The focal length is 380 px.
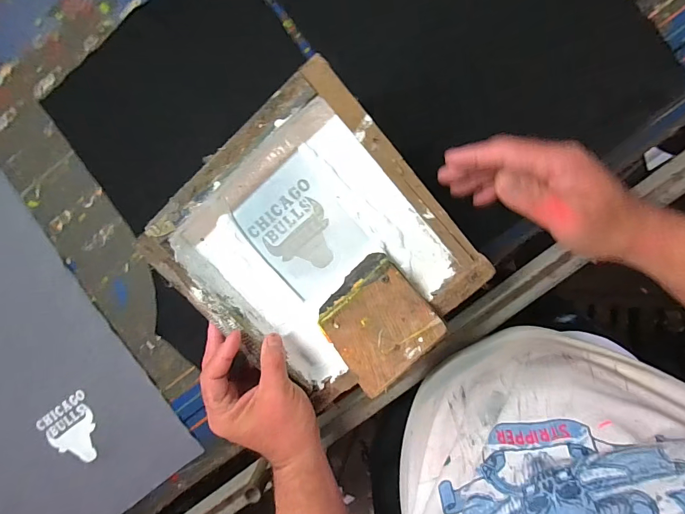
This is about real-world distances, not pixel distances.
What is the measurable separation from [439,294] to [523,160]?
14.2cm

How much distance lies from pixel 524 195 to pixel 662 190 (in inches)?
11.27

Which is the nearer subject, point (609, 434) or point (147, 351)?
point (609, 434)

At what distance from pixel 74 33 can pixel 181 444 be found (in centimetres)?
54.5

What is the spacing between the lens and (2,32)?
501mm

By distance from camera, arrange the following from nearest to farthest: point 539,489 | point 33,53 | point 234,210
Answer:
1. point 539,489
2. point 234,210
3. point 33,53

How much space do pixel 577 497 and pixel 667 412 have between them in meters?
0.12

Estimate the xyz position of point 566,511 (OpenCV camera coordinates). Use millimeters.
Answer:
(144, 163, 246)

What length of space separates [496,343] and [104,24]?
62.2 centimetres

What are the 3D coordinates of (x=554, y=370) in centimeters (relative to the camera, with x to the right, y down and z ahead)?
(19.1, 10.3, 34.6)

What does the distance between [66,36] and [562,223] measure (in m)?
0.61

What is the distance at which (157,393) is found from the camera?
0.51 m

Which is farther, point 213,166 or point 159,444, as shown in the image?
point 159,444

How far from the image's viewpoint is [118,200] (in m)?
0.49

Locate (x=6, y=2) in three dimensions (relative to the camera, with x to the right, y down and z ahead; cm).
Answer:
(-43.7, -33.1, 49.8)

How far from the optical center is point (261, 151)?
37.2 centimetres

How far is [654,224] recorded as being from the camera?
286 millimetres

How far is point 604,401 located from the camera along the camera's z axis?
313 millimetres

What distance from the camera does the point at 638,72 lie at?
0.43m

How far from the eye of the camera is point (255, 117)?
0.33 meters

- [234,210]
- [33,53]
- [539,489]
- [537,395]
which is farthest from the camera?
[33,53]

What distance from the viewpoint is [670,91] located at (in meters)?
0.43
